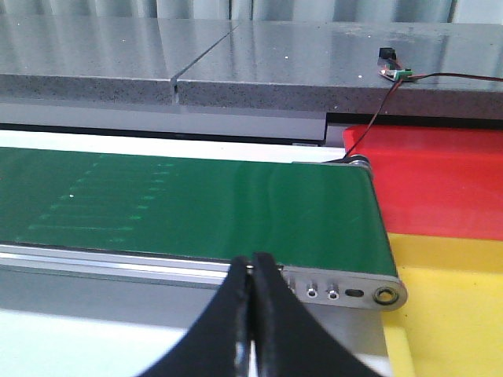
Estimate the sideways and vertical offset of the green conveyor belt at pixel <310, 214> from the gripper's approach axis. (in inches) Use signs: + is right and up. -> [1.8, -2.5]
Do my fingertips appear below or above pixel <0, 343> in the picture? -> above
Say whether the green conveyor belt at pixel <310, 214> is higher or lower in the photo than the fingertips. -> higher
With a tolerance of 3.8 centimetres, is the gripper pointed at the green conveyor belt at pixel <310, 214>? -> no
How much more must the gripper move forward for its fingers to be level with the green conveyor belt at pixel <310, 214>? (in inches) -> 7.3
